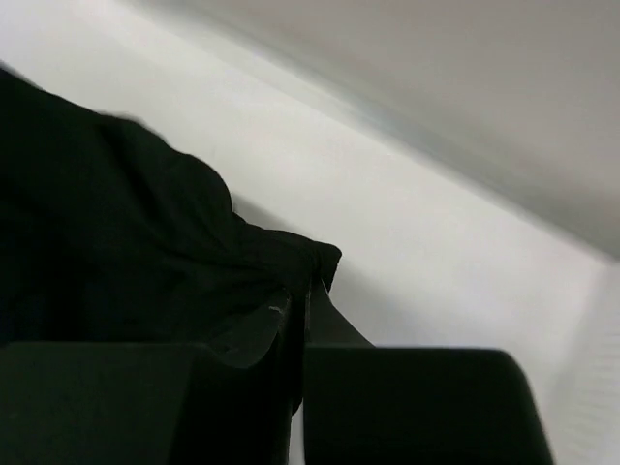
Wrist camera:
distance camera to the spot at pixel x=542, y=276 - 0.383 metres
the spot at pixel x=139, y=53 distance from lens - 0.397 metres
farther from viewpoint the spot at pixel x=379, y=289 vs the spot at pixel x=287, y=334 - the spot at pixel x=379, y=289
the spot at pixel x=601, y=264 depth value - 0.390 metres
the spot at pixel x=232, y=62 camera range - 0.402 metres
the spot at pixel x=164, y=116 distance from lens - 0.386 metres
